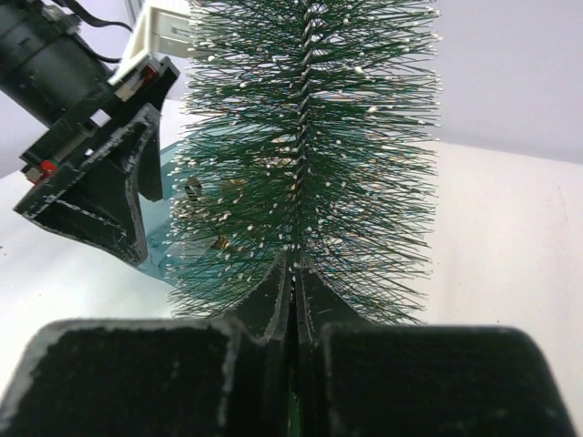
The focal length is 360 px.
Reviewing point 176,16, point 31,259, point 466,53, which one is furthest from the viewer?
point 466,53

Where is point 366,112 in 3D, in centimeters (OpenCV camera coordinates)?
(2.8, -4.3, 14.0)

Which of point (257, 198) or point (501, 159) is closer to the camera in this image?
point (257, 198)

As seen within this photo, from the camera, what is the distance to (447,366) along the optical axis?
32mm

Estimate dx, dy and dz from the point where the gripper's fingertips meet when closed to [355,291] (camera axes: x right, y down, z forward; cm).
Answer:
(2.7, 1.4, 0.3)

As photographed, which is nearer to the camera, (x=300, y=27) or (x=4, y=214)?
(x=300, y=27)

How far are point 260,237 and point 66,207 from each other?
0.507 feet

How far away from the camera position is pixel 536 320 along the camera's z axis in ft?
1.209

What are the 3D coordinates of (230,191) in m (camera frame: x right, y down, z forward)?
(-0.026, -0.012, 0.143)

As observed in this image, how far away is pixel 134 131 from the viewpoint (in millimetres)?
203

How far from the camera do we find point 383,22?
13.4 cm

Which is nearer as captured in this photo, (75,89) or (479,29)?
(75,89)

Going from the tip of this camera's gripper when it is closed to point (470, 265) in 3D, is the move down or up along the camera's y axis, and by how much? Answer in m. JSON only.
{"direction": "down", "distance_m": 0.038}

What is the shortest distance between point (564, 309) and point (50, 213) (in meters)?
0.481

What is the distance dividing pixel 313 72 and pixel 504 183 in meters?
0.545

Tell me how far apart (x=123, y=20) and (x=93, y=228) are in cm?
77.0

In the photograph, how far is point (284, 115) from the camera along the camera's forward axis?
13.8 centimetres

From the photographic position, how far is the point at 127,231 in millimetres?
247

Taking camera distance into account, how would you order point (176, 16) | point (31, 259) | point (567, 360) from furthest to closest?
point (31, 259), point (567, 360), point (176, 16)

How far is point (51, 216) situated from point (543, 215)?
22.87 inches

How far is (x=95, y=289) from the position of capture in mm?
419

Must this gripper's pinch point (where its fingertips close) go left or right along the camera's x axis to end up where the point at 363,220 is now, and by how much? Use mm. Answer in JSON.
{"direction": "right", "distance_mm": 29}

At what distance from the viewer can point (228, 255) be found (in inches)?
5.85

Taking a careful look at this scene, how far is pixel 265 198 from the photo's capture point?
0.144m

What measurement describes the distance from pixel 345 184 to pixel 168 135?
2.226 ft

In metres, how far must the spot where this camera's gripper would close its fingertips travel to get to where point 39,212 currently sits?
0.169

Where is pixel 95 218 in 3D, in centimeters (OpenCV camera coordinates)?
(-13.4, -0.1, 23.6)
